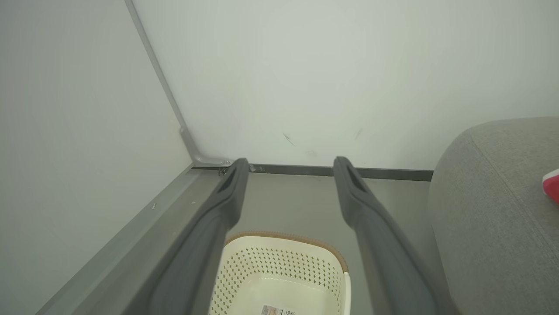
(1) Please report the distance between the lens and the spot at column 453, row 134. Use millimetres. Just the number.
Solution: 666
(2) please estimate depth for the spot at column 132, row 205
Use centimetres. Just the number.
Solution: 80.0
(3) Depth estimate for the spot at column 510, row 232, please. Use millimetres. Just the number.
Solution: 258
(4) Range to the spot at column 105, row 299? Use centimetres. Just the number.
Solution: 65.2
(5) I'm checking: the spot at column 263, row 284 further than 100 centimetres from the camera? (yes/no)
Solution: No.
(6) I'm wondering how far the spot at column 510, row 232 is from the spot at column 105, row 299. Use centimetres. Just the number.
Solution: 97.8
